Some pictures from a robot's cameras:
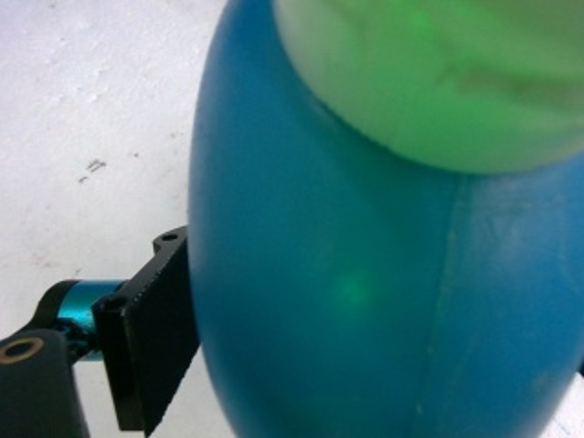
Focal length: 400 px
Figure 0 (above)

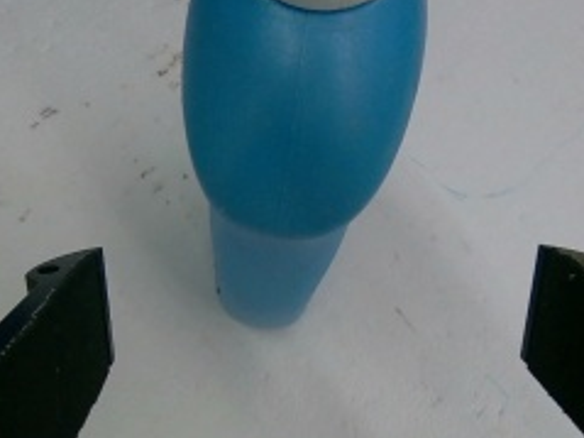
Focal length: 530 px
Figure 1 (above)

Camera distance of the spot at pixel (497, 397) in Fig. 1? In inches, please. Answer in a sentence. From the lens, the spot at pixel (497, 397) in Fig. 1 is about 9.9 inches away.
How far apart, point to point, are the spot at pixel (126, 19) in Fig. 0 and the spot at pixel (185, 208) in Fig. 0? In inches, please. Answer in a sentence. The spot at pixel (126, 19) in Fig. 0 and the spot at pixel (185, 208) in Fig. 0 are 5.1 inches apart.
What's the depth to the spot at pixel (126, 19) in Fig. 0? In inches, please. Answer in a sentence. The estimated depth of the spot at pixel (126, 19) in Fig. 0 from the camera is 9.8 inches.
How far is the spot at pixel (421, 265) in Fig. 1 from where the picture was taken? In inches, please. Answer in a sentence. The camera is separated from the spot at pixel (421, 265) in Fig. 1 by 10.6 inches.
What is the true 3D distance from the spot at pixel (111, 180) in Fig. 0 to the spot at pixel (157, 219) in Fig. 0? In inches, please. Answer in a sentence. The estimated distance from the spot at pixel (157, 219) in Fig. 0 to the spot at pixel (111, 180) in Fig. 0 is 1.3 inches.
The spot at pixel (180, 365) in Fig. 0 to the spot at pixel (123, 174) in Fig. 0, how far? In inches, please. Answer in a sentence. The spot at pixel (180, 365) in Fig. 0 and the spot at pixel (123, 174) in Fig. 0 are 6.3 inches apart.
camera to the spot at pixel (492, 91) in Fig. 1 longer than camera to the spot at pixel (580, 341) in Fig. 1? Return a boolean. true
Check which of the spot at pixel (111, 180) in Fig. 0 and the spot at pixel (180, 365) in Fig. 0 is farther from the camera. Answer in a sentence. Of the spot at pixel (111, 180) in Fig. 0 and the spot at pixel (180, 365) in Fig. 0, the more distant from the viewpoint is the spot at pixel (111, 180) in Fig. 0.
